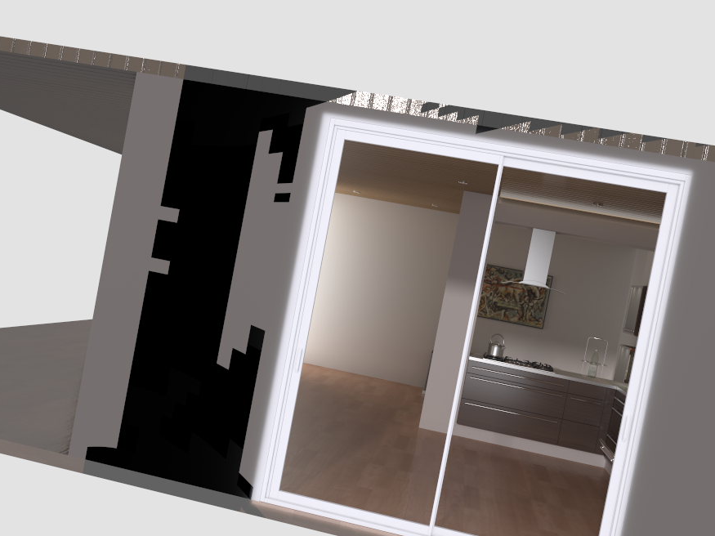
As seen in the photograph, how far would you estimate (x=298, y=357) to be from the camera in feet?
15.8

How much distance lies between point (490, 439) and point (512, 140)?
4.35m

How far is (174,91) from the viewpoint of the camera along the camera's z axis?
497cm

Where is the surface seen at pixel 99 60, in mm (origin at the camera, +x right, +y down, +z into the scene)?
(-1790, -1435, 5059)

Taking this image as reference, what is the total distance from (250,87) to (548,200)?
386 centimetres

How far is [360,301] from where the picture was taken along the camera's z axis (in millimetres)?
11199

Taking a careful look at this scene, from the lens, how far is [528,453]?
25.6 feet

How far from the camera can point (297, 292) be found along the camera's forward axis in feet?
15.8

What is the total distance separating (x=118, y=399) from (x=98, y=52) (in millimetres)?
2402

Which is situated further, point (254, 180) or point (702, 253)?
point (254, 180)

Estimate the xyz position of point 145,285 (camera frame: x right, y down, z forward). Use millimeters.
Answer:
(-1457, 121, 4978)

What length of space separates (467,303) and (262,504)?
392 cm

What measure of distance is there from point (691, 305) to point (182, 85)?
3.60 meters

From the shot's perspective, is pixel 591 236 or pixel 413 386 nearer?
pixel 591 236

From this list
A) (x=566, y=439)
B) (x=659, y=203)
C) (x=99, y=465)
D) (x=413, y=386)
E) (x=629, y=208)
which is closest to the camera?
(x=99, y=465)

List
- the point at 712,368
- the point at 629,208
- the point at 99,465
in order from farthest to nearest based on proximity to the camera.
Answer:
the point at 629,208, the point at 99,465, the point at 712,368

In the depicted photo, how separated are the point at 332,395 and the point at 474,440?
6.40 feet

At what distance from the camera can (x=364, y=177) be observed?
28.4ft

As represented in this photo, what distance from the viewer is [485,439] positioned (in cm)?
799

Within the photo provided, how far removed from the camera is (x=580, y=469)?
7526 millimetres

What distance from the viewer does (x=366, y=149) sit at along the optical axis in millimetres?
6519

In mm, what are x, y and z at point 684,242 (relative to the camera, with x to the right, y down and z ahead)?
(2013, -158, 4455)

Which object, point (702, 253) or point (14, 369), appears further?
point (14, 369)
